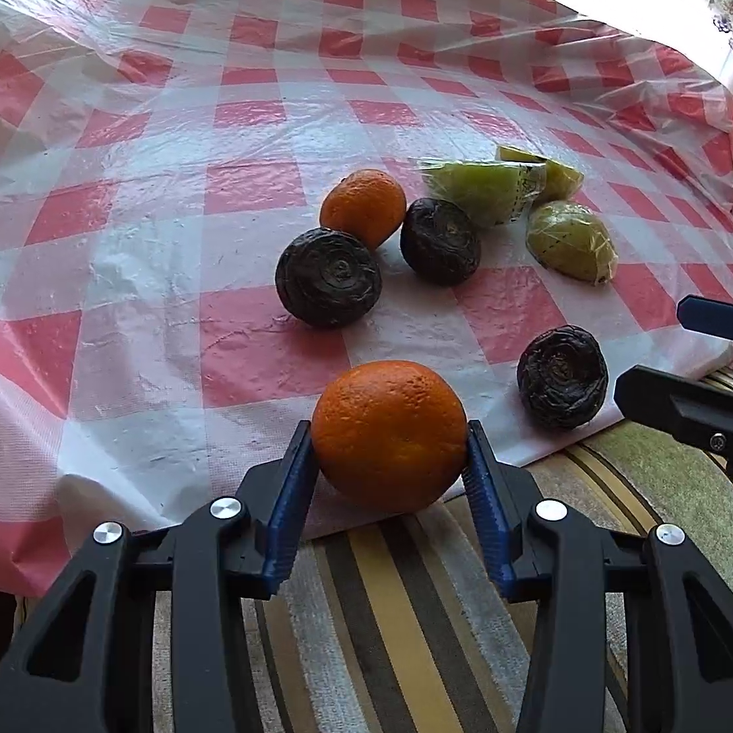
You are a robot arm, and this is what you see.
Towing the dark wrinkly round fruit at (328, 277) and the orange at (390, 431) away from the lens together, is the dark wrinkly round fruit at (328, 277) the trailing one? no
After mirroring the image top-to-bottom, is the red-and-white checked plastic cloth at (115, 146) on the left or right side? left
